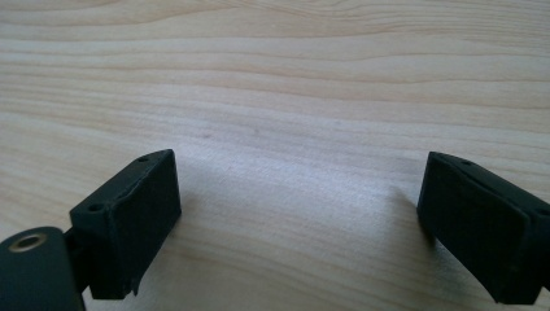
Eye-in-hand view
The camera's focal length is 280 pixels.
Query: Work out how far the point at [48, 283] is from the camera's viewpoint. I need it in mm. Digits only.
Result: 47
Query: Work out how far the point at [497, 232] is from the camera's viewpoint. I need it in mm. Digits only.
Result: 64
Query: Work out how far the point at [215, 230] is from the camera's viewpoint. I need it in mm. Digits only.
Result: 97
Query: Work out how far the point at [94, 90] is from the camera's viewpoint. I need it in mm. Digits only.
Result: 123
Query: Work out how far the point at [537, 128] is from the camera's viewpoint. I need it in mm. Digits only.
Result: 116
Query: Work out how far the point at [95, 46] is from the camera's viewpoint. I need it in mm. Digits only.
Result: 135
